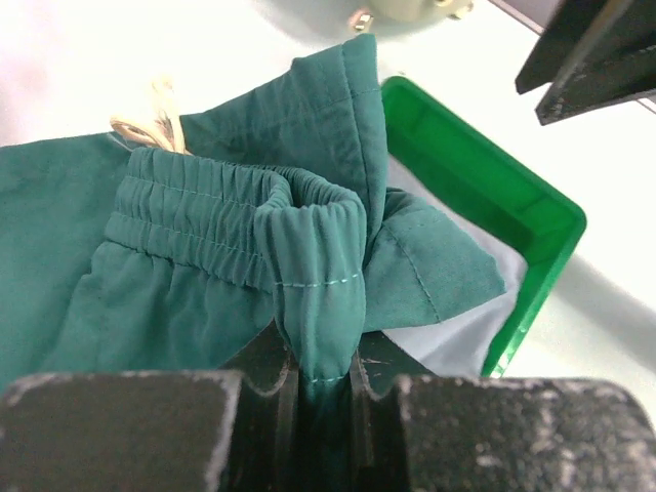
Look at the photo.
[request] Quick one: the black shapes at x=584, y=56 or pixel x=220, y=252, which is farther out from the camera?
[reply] The black shapes at x=584, y=56
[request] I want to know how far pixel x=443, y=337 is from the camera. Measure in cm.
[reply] 35.1 cm
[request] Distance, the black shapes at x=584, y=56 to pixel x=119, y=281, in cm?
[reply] 26.3 cm
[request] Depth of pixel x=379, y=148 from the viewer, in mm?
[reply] 137 mm
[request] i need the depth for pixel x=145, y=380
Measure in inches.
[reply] 1.3 in
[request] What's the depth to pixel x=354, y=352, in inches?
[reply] 3.5 in
